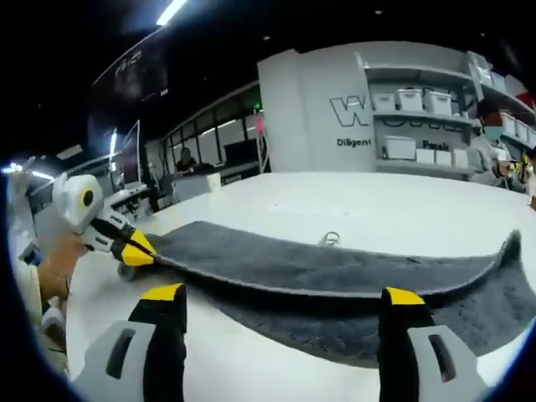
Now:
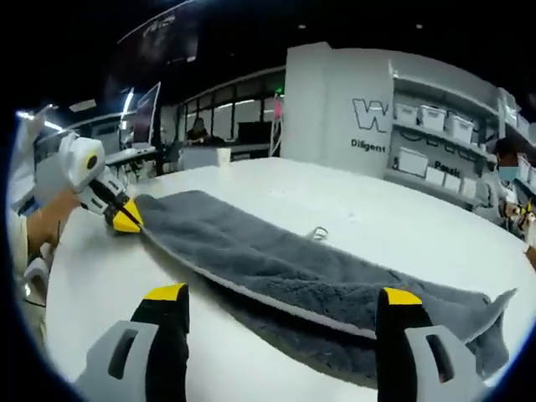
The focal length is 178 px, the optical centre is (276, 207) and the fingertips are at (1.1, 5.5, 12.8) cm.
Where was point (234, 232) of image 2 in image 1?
[245, 253]
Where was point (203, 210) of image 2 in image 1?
[209, 239]
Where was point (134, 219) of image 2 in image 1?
[144, 249]
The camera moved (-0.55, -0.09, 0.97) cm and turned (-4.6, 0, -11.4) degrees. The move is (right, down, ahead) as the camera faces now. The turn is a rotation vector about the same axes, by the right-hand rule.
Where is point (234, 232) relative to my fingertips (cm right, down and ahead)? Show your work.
In image 1: (245, 253)
Lens distortion: small
Corrected for the turn = (245, 253) rotated by (4.6, 0, 11.4) degrees = (239, 231)
Disparity in x = 239 - 234 = 5 px, too small to triangulate
Depth by eye ≈ 27.6 cm
Right of the camera = (x - centre x) × depth / focal length = (234 - 276) × 27.6 / 178 = -6.5 cm
Down from the camera = (y - centre y) × depth / focal length = (232 - 207) × 27.6 / 178 = 3.9 cm
Offset = (right, down, depth) - fingertips = (-6.5, 3.9, 27.6) - (1.1, 5.5, 12.8) = (-7.6, -1.6, 14.8) cm
Is that point where the fingertips would close? no
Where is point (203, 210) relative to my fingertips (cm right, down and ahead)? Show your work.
In image 1: (209, 239)
Lens distortion: small
Corrected for the turn = (209, 239) rotated by (4.6, 0, 11.4) degrees = (206, 211)
Disparity in x = 206 - 203 = 3 px, too small to triangulate
Depth by eye ≈ 33.9 cm
Right of the camera ≈ -14.6 cm
Down from the camera ≈ 0.6 cm
Offset = (right, down, depth) - fingertips = (-14.6, 0.6, 33.9) - (1.1, 5.5, 12.8) = (-15.7, -4.9, 21.1) cm
Is that point where the fingertips would close? no
